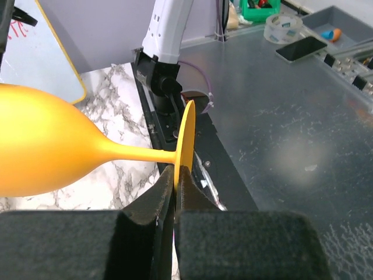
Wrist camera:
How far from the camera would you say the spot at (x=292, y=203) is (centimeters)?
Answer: Maybe 39.6 centimeters.
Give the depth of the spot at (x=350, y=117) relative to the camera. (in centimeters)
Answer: I'd say 51.2 centimeters.
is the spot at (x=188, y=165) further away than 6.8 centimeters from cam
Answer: Yes.
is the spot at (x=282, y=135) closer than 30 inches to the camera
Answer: Yes.
